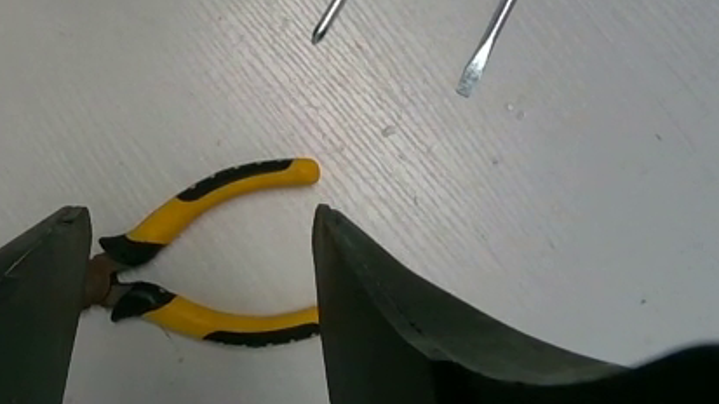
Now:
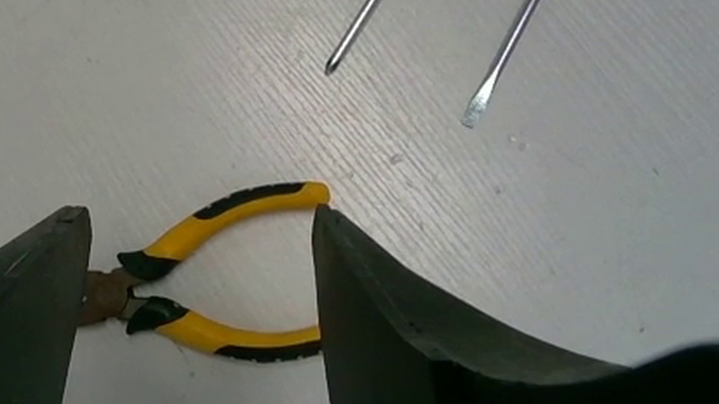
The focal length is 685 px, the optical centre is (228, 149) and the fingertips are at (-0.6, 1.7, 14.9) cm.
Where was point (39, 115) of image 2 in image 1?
[11, 94]
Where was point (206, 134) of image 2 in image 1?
[188, 110]
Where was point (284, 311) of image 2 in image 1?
[275, 291]
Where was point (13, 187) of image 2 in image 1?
out of view
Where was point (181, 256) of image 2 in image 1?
[166, 240]
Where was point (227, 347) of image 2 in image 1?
[216, 332]
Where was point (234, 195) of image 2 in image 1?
[219, 175]
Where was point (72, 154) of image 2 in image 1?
[47, 134]
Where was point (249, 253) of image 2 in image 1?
[237, 233]
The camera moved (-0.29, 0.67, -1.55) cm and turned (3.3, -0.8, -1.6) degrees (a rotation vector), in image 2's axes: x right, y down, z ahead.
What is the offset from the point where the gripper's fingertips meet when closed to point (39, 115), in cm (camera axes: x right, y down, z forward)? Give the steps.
Same point in image 1: (11, 94)
Lens distortion: small
Without the rotation = (11, 94) rotated by (-3.3, 0.8, 1.6) degrees = (23, 128)
Disparity in x = 23 - 39 = -16 px
Pixels from centre = 23 - 228 = -205 px
Depth = (focal length · move right - pixels from centre · move ahead) / disparity = (685 · (-0.29) - (-205) · (-1.55)) / (-16) = (-198.65 - 317.75) / (-16) = -516.4 / (-16) = 32.3 cm
Right of the camera = (x - centre x) · depth / focal length = (39 - 228) · 32.3 / 685 = -8.9 cm
Down from the camera = (y - centre y) · depth / focal length = (115 - 149) · 32.3 / 685 = -1.6 cm
From the fingertips = (right, down, depth) - fingertips = (-8.9, -1.6, 32.3) - (-0.6, 1.7, 14.9) = (-8.3, -3.3, 17.4) cm
If I closed now, would that point be between the fingertips? no
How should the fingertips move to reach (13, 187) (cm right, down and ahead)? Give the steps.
Same point in image 1: out of view, so can't triangulate
Depth ≈ 32.0 cm
Right of the camera = (x - centre x) · depth / focal length = (13 - 228) · 32.0 / 685 = -10.0 cm
Down from the camera = (y - centre y) · depth / focal length = (187 - 149) · 32.0 / 685 = 1.8 cm
From the fingertips = (right, down, depth) - fingertips = (-10.0, 1.8, 32.0) - (-0.6, 1.7, 14.9) = (-9.4, 0.1, 17.1) cm
If I closed now, would that point be between the fingertips? no
